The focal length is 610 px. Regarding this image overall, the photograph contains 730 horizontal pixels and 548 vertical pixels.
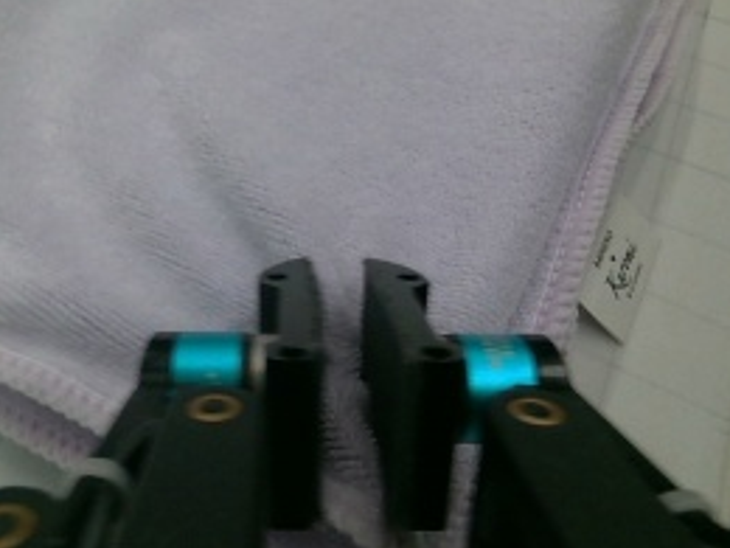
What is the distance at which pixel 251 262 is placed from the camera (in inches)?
4.31

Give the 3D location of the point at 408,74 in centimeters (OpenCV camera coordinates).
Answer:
(1.0, -4.9, 15.5)

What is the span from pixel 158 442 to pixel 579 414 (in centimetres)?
4.7

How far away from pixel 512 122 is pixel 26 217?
0.106m

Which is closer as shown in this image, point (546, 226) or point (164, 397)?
point (164, 397)

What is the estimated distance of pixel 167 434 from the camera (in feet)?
0.206

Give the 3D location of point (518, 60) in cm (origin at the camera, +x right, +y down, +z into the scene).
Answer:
(3.8, -5.4, 16.2)

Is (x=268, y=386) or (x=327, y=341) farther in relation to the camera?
(x=327, y=341)

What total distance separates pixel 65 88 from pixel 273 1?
0.202 ft

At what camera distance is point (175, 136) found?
12.6 cm

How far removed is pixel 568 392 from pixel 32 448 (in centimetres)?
7.5

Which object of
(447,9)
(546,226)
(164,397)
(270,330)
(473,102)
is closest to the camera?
(164,397)

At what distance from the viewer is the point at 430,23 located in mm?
168

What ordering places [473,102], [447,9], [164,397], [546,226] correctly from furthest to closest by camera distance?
1. [447,9]
2. [473,102]
3. [546,226]
4. [164,397]

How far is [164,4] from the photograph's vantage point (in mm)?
154

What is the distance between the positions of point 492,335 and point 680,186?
0.303 ft

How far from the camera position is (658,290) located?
0.139 m

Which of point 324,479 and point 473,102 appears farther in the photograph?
point 473,102

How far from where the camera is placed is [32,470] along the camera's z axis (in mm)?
85

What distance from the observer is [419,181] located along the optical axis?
0.130 meters

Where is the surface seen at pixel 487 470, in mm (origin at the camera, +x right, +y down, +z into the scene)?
(14, 23, 73)

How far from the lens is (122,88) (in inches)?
5.25

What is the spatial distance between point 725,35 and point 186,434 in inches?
7.54
